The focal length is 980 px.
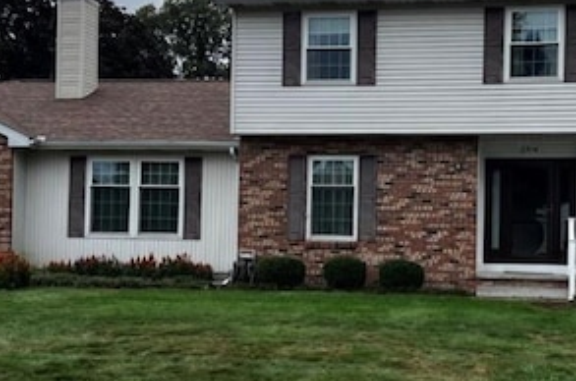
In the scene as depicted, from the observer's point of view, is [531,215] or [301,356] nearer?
[301,356]

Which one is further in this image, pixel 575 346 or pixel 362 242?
pixel 362 242

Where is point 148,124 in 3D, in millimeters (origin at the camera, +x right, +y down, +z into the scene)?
(-2936, -1377, 20861)

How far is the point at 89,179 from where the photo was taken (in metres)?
20.6

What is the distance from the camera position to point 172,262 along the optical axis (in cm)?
1950

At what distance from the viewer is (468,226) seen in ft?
58.8

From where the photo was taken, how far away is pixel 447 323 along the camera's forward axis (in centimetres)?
1288

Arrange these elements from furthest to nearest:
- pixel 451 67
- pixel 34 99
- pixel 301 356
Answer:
pixel 34 99, pixel 451 67, pixel 301 356

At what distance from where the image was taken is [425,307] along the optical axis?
14638 millimetres

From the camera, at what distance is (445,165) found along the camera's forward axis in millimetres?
18201

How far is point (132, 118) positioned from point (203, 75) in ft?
118

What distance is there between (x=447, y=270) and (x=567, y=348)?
6.87 m

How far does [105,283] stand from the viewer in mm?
18592

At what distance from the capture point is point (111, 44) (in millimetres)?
42933

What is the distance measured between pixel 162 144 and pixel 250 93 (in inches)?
90.1

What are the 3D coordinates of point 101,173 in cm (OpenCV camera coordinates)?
(-389, -34, 2063)

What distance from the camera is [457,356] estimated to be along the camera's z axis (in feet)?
34.5

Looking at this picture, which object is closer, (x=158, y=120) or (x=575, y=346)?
(x=575, y=346)

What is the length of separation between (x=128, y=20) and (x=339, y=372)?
37.1 meters

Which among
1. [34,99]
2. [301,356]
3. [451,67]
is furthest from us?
[34,99]

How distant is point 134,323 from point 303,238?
6.51m

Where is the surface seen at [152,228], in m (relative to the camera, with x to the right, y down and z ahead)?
(-2.80, 0.80, 20.32)

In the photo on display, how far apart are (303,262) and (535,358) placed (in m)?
8.50
